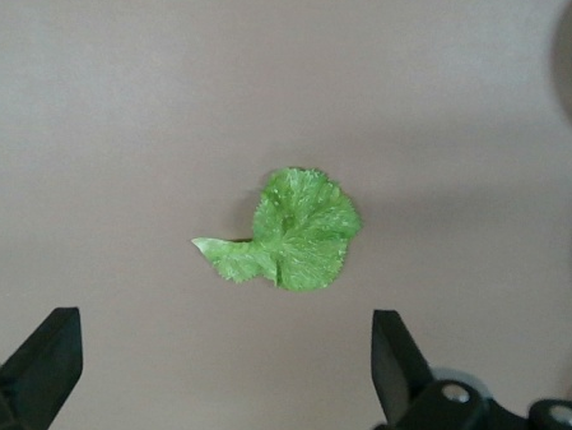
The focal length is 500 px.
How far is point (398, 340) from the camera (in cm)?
12.8
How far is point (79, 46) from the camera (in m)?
0.500
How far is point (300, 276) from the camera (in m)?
0.517
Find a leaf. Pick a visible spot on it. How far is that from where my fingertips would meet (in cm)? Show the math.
Where the fingertips would meet: at (226, 337), depth ≈ 16.4 cm
Leaf: at (306, 221), depth ≈ 51.2 cm
Ahead = object depth - fingertip depth = 51.2 - 16.4 = 34.8 cm
Right of the fingertips ≈ 6.1 cm
Down from the fingertips ≈ 1.0 cm
Total distance = sqrt(ahead^2 + right^2 + down^2) = sqrt(34.8^2 + 6.1^2 + 1.0^2) = 35.3 cm
